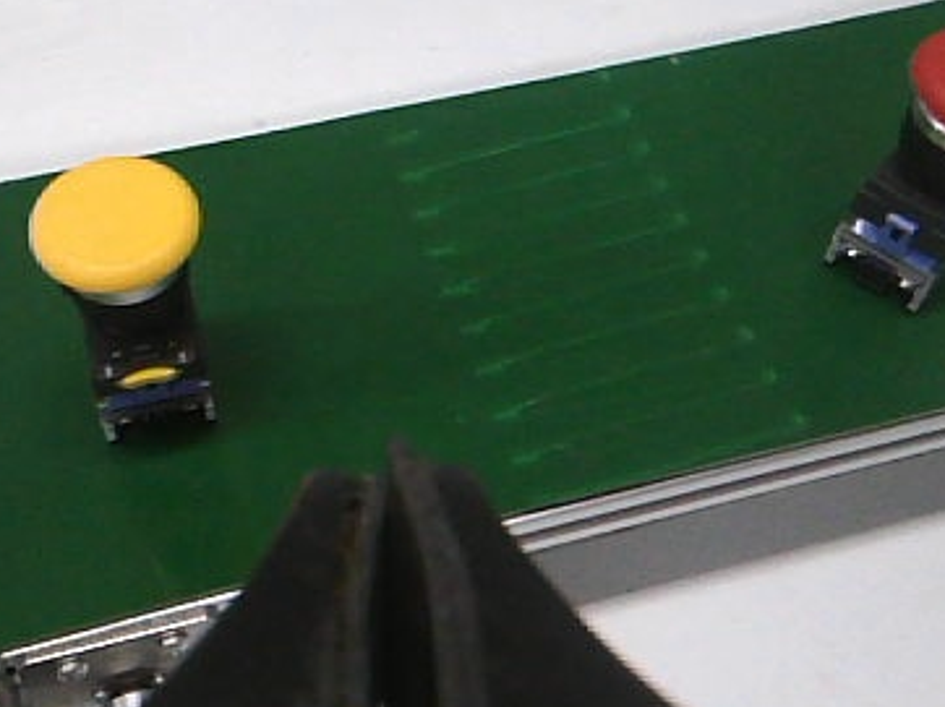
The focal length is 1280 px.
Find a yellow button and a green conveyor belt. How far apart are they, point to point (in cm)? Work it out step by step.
Yellow button: pixel (118, 220), depth: about 29.0 cm
Green conveyor belt: pixel (559, 280), depth: about 37.1 cm
Offset in the image plane: about 11.2 cm
Depth offset = 37.1 - 29.0 = 8.1 cm
Straight-line distance = sqrt(offset in the image plane^2 + depth offset^2) = sqrt(11.2^2 + 8.1^2) = 13.8 cm
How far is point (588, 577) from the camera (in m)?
0.383
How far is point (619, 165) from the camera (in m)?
0.397
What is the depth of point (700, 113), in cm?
41.0
